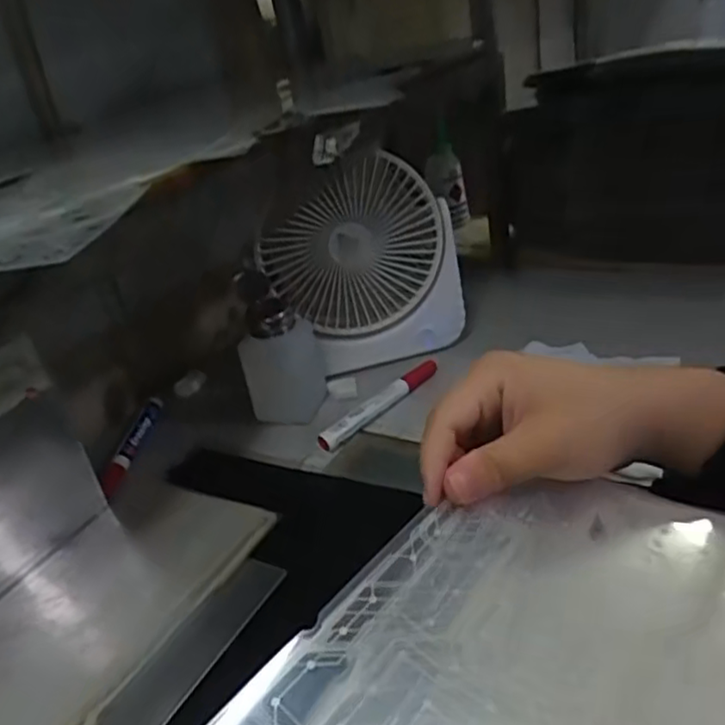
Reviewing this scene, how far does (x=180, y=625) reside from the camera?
0.40 m

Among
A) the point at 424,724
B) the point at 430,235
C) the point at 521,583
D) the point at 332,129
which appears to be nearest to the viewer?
the point at 424,724

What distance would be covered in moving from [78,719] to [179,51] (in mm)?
654

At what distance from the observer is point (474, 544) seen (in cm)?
31.7

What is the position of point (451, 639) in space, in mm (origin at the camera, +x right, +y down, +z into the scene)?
(37, 114, 280)

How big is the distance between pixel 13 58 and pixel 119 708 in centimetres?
49.9

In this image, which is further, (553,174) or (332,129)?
(553,174)

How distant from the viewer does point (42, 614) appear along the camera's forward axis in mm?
439

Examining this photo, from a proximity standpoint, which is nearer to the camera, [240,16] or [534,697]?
[534,697]

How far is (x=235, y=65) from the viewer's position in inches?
29.99

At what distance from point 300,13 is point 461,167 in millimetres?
301

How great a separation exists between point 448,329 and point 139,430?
302 millimetres

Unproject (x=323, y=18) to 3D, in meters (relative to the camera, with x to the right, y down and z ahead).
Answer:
(-0.051, -0.444, 0.877)

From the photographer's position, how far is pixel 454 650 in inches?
10.87

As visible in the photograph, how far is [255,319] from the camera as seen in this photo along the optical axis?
1.830 feet

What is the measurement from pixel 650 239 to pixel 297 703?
30.43 inches

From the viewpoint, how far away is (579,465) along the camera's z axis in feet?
1.11

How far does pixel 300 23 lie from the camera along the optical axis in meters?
0.76

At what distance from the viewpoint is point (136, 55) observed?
72.2 centimetres

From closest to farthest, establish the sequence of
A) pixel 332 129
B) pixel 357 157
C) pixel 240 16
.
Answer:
pixel 332 129
pixel 357 157
pixel 240 16

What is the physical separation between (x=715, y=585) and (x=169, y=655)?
0.29 metres

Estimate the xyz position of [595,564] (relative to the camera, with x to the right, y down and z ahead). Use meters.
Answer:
(0.106, 0.092, 0.311)

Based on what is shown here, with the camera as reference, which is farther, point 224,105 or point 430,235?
point 224,105
